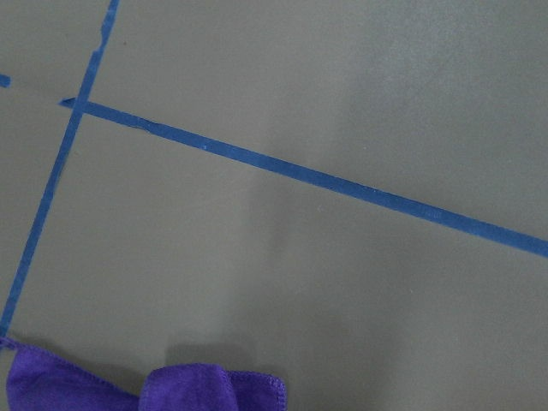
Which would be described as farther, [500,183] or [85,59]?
[85,59]

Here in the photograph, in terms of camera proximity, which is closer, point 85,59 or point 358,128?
point 358,128

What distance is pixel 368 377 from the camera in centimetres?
26.2

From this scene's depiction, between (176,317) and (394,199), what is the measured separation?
17.7cm

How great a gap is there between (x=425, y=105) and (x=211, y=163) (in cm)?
15.5

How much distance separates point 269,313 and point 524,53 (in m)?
0.243

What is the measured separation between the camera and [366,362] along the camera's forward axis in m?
0.263

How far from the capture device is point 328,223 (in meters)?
0.274

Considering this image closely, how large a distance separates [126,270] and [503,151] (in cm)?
27.7

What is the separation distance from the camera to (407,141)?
0.877ft

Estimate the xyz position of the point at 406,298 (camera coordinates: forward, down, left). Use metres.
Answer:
(0.261, 0.062, -0.086)

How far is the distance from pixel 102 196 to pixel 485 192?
27.5 centimetres

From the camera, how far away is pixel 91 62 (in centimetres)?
31.8

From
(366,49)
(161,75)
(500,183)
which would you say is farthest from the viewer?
(161,75)

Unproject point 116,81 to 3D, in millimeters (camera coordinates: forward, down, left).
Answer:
(312, -97, 125)

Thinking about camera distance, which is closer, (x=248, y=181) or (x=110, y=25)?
(x=248, y=181)

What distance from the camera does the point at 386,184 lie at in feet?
0.879

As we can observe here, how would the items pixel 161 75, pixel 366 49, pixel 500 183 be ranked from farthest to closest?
pixel 161 75, pixel 366 49, pixel 500 183

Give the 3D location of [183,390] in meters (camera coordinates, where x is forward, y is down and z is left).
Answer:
(0.256, 0.120, 0.059)

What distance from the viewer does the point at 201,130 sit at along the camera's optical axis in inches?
11.65

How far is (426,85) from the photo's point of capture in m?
0.267

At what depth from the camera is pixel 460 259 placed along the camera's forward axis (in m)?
0.256
